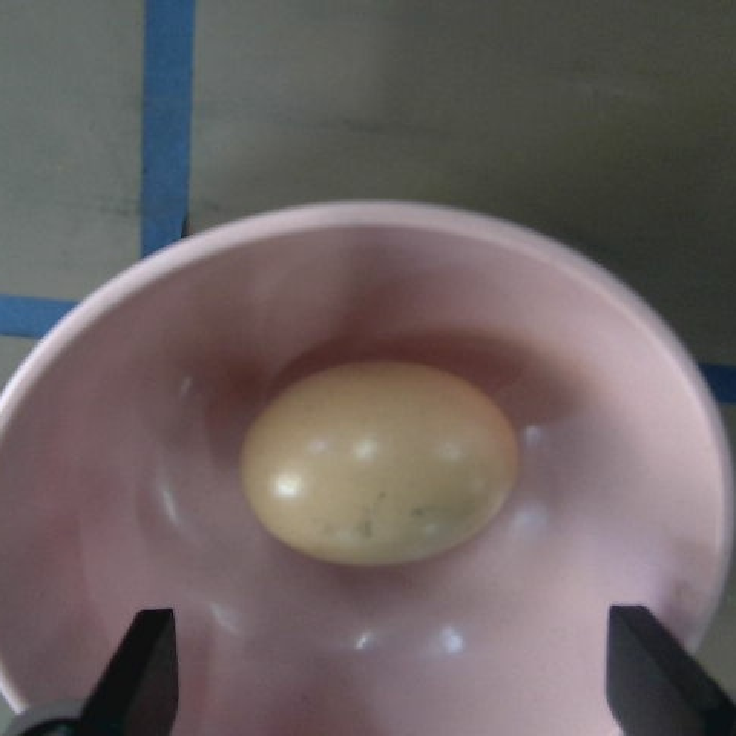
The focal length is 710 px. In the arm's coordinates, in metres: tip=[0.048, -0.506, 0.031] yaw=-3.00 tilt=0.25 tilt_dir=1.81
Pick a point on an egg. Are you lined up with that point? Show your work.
Egg: at (381, 460)
Going straight down, the gripper lands at: (379, 575)
Offset right in the image ≈ -0.003 m
Offset up in the image ≈ 0.046 m
Image right, in the arm's axes = (cos(yaw), sin(yaw)) = (cos(-3.00), sin(-3.00)) = (-0.990, -0.141)
Image up, in the arm's axes = (-sin(yaw), cos(yaw)) = (0.141, -0.990)
Move = offset right × image right + offset up × image up = -0.003 × (-0.990, -0.141) + 0.046 × (0.141, -0.990) = (0.009, -0.045) m
Target = tip + move = (0.048, -0.506) + (0.009, -0.045) = (0.057, -0.551) m
Distance to move = √(0.009² + (-0.045)²) = 0.046 m
Lined up (within 0.02 m)? 0.046 ≥ 0.02, so no
